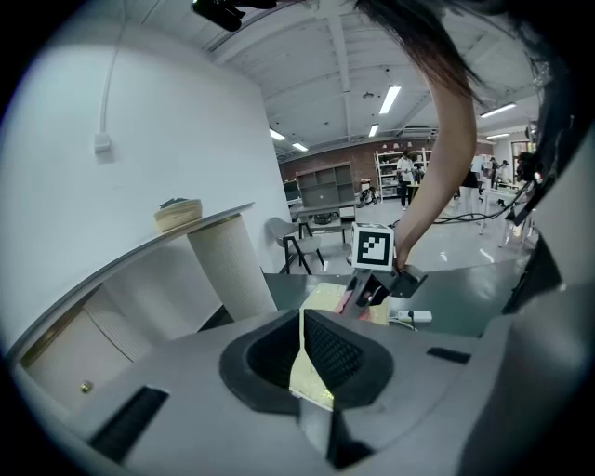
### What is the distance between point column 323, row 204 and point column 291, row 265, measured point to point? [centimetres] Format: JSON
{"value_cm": 116.1}

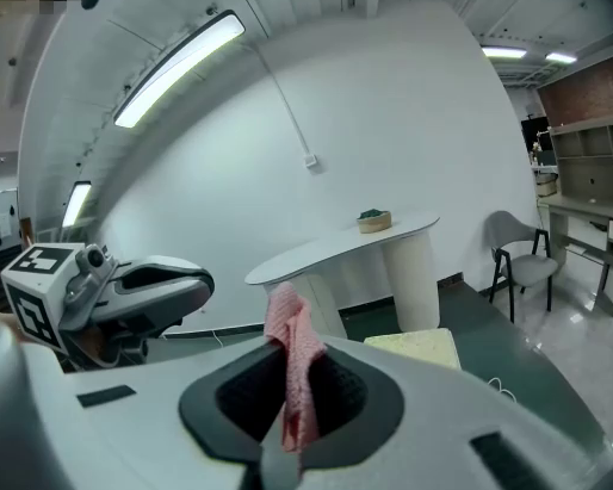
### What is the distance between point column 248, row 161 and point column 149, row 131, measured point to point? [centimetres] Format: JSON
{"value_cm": 151.5}

